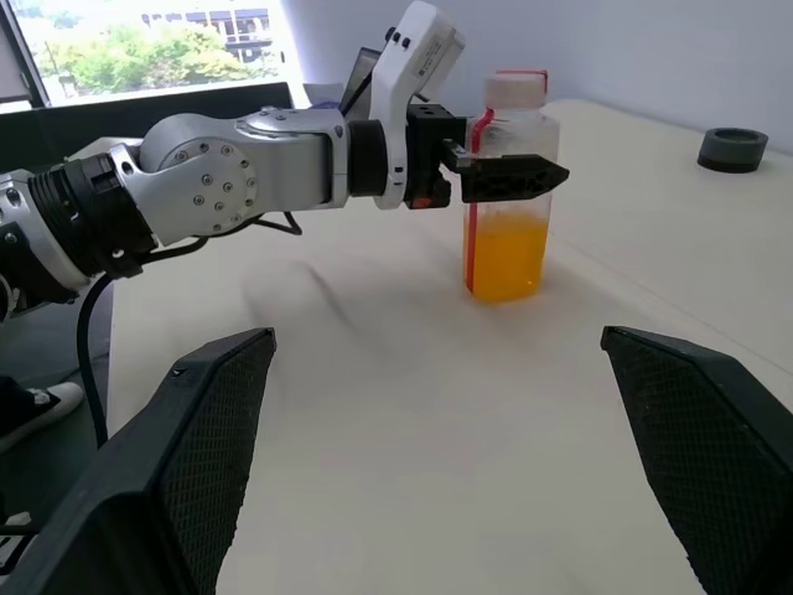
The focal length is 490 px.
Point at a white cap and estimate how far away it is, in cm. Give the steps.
Position in the image: (511, 89)
Edges: (486, 89), (547, 89)
Apparent size = 547 - 486 = 61 px
Physical size ≈ 3.6 cm
Distance from the camera = focal length × physical size / apparent size = 490 × 3.6 / 61 = 28.9 cm
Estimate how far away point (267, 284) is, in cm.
40.4
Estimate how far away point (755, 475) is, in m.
0.062
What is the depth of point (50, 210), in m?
0.248
